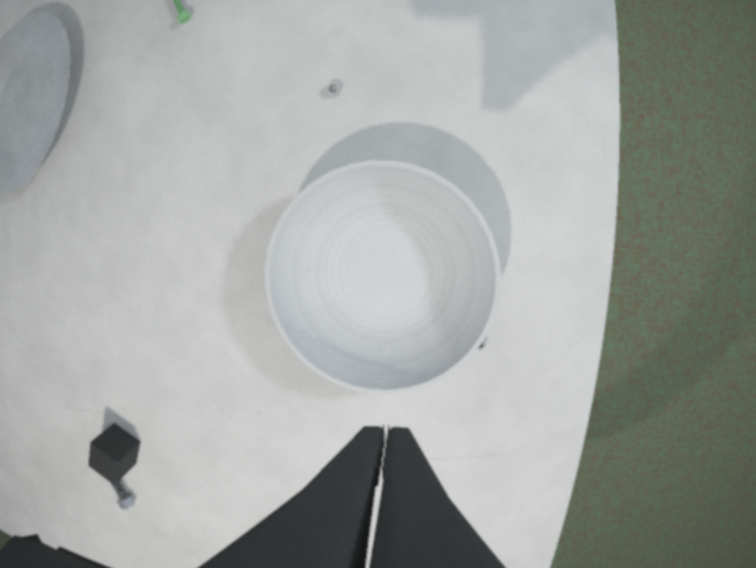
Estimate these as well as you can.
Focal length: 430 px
I need to move sideways to line up with the nut at (329, 86), and the move is 0.054 m to the left.
The end effector points straight at the bolt at (124, 497) after shifting 0.304 m to the left and 0.219 m down.
The approach depth from the fingertips to the bolt at (178, 4) is about 0.183 m.
In the pointing direction, the distance still to close between the jaws and the block is 0.142 m.
For the tool tip to get to the bowl at (382, 277), move it 0.017 m to the left, 0.013 m up and 0.179 m forward.
The fingertips would draw even with the bolt at (124, 497) after a forward move of 0.163 m.
The left-right offset of the block with respect to the end effector is 0.270 m to the left.
In the gripper's forward direction, the gap from the tips to the nut at (329, 86) measures 0.184 m.
